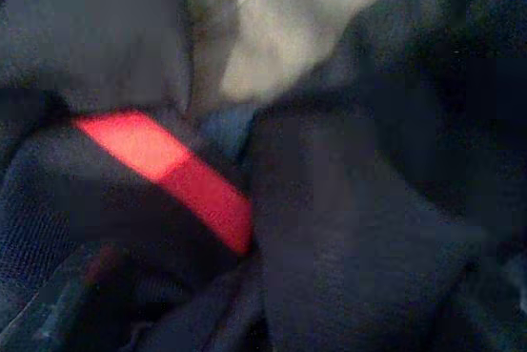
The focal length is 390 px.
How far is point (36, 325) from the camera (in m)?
0.064
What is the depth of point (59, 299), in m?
0.069
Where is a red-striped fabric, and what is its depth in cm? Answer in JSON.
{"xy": [130, 135], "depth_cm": 10.7}
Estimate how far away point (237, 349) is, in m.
0.085
